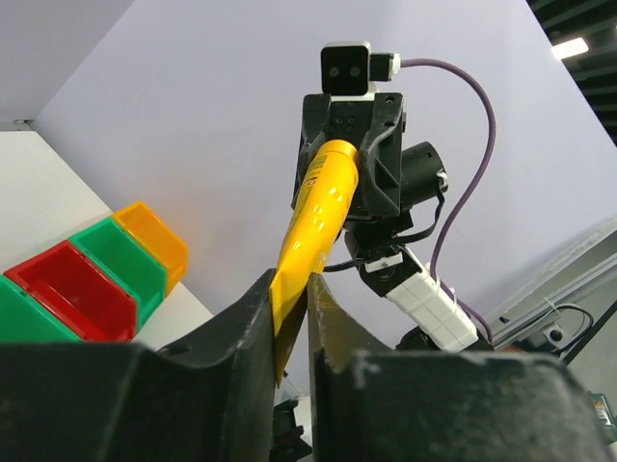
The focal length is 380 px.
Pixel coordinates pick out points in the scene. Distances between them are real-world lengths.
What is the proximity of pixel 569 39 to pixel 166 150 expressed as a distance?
3286mm

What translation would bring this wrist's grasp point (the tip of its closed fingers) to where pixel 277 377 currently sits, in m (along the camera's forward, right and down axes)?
(-0.032, -0.004, 0.027)

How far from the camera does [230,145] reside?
80.4 centimetres

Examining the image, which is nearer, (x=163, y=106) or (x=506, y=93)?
(x=506, y=93)

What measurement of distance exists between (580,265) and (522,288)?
0.121 m

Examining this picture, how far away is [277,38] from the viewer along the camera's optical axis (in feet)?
2.432

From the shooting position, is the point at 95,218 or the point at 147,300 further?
the point at 95,218

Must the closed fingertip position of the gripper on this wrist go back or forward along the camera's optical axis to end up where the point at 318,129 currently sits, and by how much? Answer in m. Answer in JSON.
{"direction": "forward", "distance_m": 0.132}

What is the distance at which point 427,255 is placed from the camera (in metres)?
0.808

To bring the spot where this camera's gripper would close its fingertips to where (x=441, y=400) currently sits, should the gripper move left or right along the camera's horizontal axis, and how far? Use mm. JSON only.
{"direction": "right", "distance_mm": 16}

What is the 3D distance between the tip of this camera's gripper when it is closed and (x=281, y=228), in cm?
69.6

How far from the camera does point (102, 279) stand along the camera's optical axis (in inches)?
22.48

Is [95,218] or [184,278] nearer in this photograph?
[95,218]

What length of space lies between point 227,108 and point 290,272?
728 mm

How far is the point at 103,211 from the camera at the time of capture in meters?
0.803

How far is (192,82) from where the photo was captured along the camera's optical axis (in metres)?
0.776

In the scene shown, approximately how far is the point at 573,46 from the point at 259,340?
11.943ft

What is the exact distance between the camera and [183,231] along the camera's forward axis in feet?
2.812

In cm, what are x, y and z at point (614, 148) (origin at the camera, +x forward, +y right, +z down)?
(74.3, 61.1, -17.2)

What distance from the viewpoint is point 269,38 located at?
74.2 cm

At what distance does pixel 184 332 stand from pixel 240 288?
0.600 ft

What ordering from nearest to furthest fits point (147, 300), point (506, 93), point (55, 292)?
point (55, 292) < point (147, 300) < point (506, 93)

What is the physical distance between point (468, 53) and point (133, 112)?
2.261 ft

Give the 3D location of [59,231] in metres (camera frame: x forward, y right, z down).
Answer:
(0.669, -0.441, -0.007)

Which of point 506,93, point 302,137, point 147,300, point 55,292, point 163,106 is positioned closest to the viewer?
point 302,137

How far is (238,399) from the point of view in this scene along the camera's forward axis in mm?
61

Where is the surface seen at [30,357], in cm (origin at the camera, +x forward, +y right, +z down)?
(3.3, -2.4, 1.1)
